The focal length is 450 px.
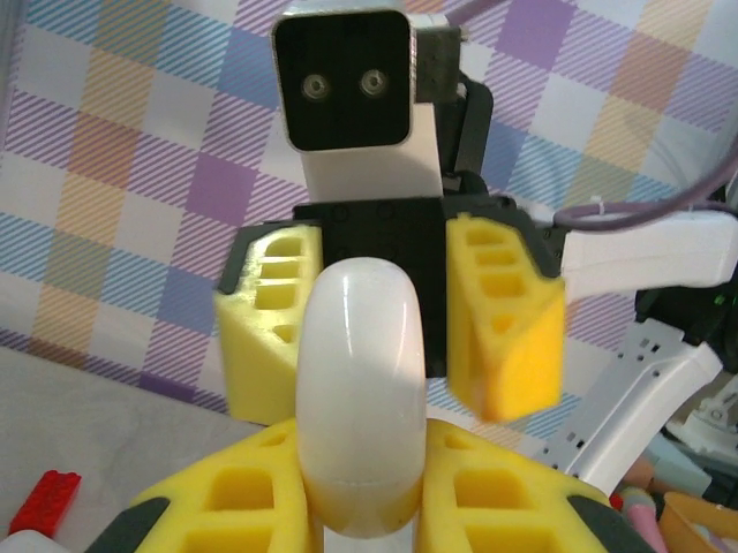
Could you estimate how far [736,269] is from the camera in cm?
35.2

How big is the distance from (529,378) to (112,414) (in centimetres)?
60.0

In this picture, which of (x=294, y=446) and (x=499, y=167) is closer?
(x=294, y=446)

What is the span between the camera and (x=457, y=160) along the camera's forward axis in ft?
0.826

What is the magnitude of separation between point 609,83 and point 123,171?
71.8cm

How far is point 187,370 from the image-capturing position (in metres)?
0.711

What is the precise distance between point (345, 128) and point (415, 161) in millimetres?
34

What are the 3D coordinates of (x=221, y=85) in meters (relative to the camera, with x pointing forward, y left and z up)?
(0.635, 0.198, 0.272)

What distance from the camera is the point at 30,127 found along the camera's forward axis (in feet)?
2.095

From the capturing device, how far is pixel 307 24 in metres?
0.129

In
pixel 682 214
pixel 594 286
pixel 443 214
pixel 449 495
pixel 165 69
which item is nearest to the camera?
pixel 449 495

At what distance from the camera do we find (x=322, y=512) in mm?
66

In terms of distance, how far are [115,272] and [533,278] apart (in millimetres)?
707

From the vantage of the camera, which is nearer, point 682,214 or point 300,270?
point 300,270

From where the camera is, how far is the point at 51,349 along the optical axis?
27.61 inches

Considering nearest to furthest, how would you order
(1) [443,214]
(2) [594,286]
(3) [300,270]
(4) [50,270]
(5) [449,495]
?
1. (5) [449,495]
2. (3) [300,270]
3. (1) [443,214]
4. (2) [594,286]
5. (4) [50,270]

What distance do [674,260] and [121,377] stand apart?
29.07 inches

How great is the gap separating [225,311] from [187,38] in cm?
65.3

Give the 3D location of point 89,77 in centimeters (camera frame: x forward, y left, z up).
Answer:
(62.9, 38.3, 28.1)

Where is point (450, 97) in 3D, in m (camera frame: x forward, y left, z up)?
(0.152, -0.030, 0.061)

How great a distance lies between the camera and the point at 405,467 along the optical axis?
6.3 cm

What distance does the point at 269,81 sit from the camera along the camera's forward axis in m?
0.635

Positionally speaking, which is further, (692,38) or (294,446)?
(692,38)
